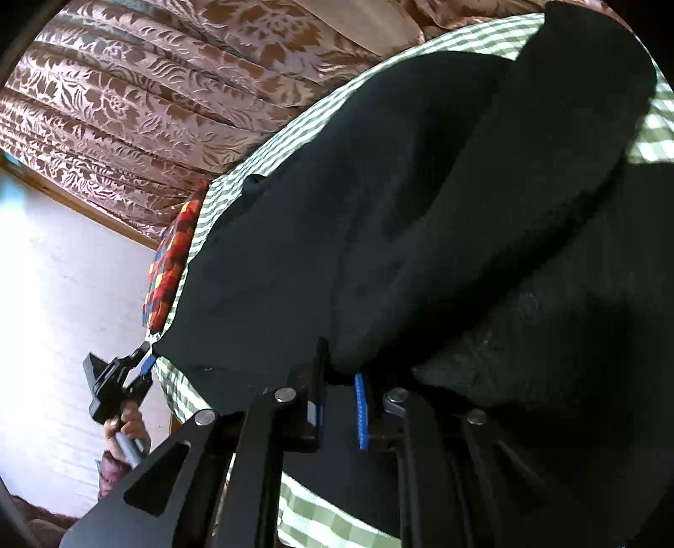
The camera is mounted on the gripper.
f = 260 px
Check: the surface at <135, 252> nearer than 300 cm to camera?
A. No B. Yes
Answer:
B. Yes
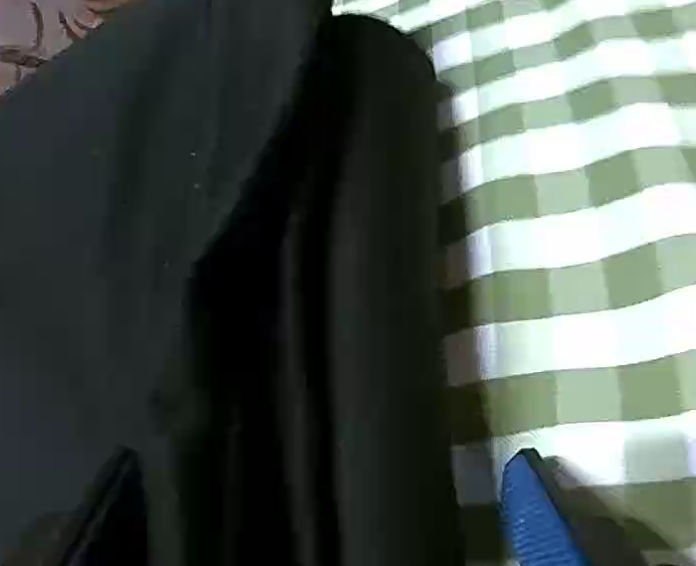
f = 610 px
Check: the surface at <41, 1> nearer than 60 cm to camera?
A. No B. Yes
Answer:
B. Yes
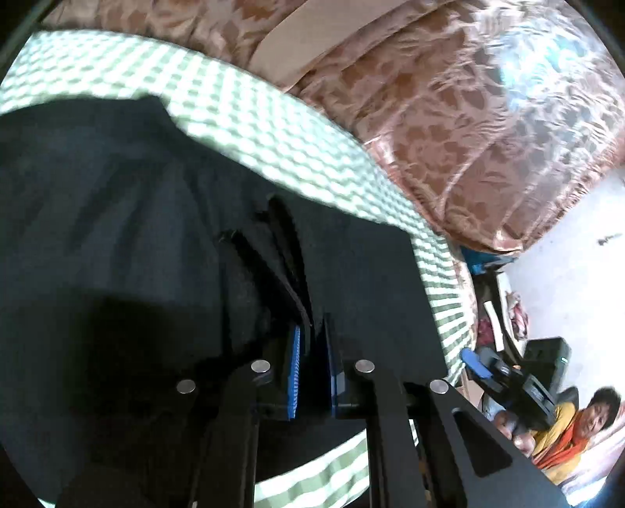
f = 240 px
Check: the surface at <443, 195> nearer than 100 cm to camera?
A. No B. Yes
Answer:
B. Yes
